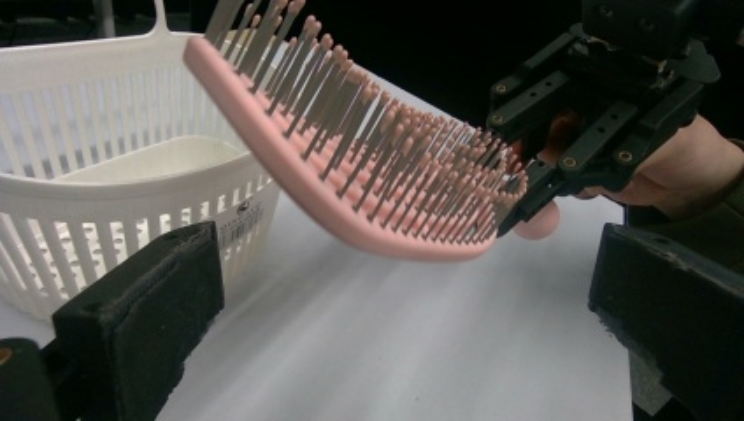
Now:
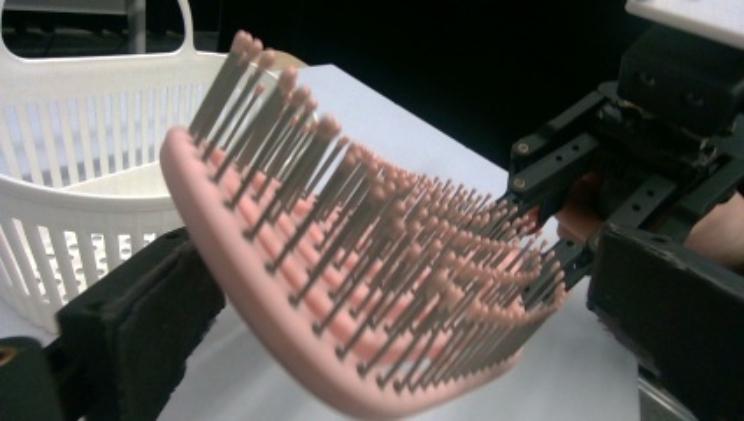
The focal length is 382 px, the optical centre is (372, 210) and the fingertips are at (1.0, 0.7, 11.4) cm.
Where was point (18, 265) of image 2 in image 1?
[12, 261]
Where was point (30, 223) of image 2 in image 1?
[19, 217]
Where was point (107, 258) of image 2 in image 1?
[102, 249]
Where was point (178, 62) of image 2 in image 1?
[152, 44]
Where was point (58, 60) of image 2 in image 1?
[27, 48]
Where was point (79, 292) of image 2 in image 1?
[77, 286]
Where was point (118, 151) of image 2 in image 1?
[100, 141]
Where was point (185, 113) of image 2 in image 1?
[164, 98]
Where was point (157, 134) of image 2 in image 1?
[138, 121]
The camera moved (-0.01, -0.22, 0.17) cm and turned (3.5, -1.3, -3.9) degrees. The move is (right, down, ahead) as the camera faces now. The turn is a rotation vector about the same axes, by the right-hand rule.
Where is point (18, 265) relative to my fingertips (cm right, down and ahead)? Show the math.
Match in image 1: (12, 261)
Lens distortion: small
Without the rotation = (12, 261) rotated by (-3.5, 1.3, 3.9) degrees = (22, 260)
Shift in y = 260 − 265 = -5 px, too small to triangulate
Estimated depth ≈ 14.9 cm
Right of the camera = (x − centre x) × depth / focal length = (18 − 372) × 14.9 / 382 = -13.8 cm
Down from the camera = (y − centre y) × depth / focal length = (265 − 210) × 14.9 / 382 = 2.1 cm
Offset = (right, down, depth) − fingertips = (-13.8, 2.1, 14.9) − (1.0, 0.7, 11.4) = (-14.8, 1.4, 3.5) cm
Between the fingers? no
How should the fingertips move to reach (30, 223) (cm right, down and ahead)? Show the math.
Match in image 1: (19, 217)
Lens distortion: small
Without the rotation = (19, 217) rotated by (-3.5, 1.3, 3.9) degrees = (34, 217)
Shift in y = 217 − 223 = -6 px, too small to triangulate
Estimated depth ≈ 12.7 cm
Right of the camera = (x − centre x) × depth / focal length = (30 − 372) × 12.7 / 382 = -11.4 cm
Down from the camera = (y − centre y) × depth / focal length = (223 − 210) × 12.7 / 382 = 0.4 cm
Offset = (right, down, depth) − fingertips = (-11.4, 0.4, 12.7) − (1.0, 0.7, 11.4) = (-12.4, -0.3, 1.3) cm
Between the fingers? no
